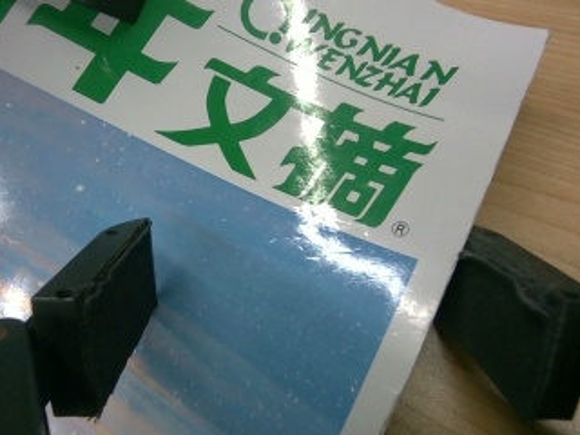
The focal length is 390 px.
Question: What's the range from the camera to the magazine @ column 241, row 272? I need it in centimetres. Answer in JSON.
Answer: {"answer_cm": 9}

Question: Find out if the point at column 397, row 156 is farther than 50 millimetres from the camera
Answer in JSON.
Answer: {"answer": true}

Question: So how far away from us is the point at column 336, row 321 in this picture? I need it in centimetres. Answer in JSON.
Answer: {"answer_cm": 9}

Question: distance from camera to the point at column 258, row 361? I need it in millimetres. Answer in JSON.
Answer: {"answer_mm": 87}

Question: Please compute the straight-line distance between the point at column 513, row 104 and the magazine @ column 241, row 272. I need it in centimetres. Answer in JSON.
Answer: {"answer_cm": 8}

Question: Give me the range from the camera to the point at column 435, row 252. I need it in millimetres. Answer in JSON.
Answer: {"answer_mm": 90}

